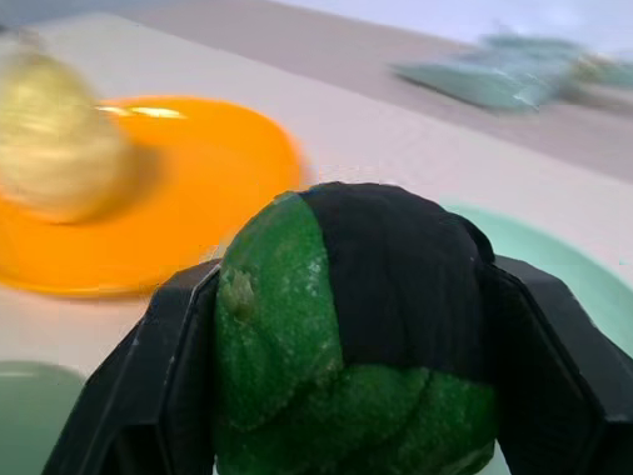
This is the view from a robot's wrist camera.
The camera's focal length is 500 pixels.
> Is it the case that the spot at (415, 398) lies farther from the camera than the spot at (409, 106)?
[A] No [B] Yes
[A] No
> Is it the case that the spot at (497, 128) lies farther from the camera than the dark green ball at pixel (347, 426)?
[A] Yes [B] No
[A] Yes
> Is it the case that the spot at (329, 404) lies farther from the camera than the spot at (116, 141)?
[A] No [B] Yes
[A] No
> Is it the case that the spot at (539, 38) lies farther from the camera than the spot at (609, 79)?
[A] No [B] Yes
[B] Yes
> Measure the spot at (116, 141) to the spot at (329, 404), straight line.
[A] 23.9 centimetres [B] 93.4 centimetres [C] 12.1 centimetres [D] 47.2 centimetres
[A] 23.9 centimetres
